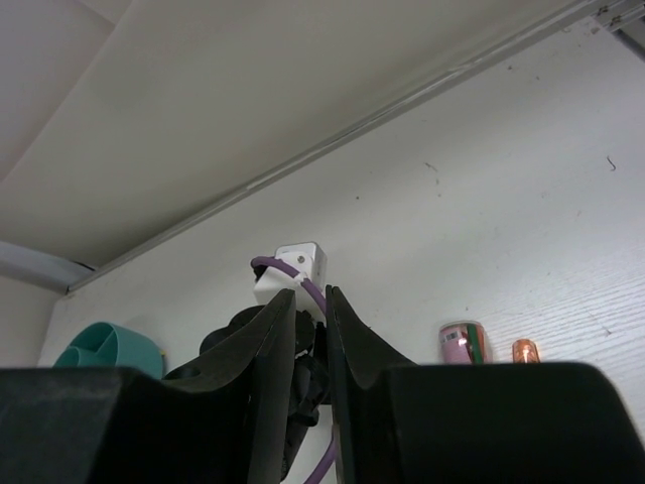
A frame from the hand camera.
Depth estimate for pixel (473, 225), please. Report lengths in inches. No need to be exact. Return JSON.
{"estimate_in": 18}

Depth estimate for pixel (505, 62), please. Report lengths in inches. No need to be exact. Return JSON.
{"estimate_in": 22}

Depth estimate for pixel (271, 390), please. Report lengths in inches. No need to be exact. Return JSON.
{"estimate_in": 3}

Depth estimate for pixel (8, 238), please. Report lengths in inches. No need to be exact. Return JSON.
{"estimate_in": 33}

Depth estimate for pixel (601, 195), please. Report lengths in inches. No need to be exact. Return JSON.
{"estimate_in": 16}

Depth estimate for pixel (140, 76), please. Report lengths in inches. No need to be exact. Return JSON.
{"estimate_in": 21}

